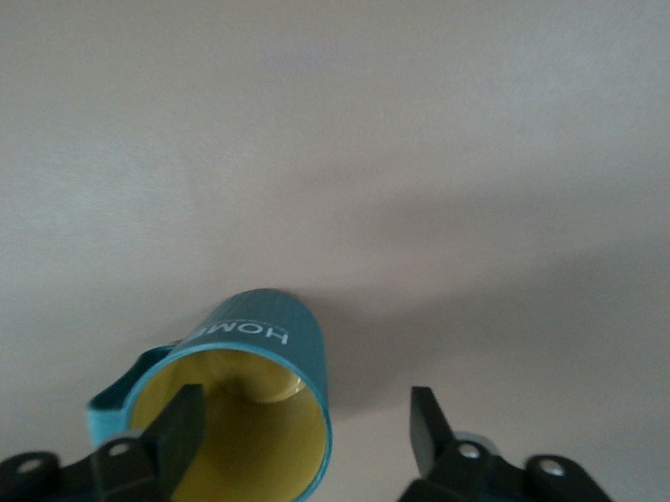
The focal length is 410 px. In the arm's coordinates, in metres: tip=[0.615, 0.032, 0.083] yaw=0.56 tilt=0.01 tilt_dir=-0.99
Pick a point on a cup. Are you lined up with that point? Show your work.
Cup: pixel (275, 449)
Spot straight below the gripper: (313, 376)
Error right in the picture ≈ -0.022 m
Error up in the picture ≈ -0.048 m
Picture right, in the arm's axes = (cos(yaw), sin(yaw)) = (cos(0.56), sin(0.56)) = (0.847, 0.531)
Picture up, in the arm's axes = (-sin(yaw), cos(yaw)) = (-0.531, 0.847)
Move = error right · picture right + error up · picture up = -0.022 · (0.847, 0.531) + (-0.048) · (-0.531, 0.847) = (0.007, -0.052) m
Goal = tip + move = (0.615, 0.032) + (0.007, -0.052) = (0.622, -0.020) m
Distance to move = √(0.007² + (-0.052)²) = 0.052 m
Lined up (within 0.02 m)? 0.052 ≥ 0.02, so no
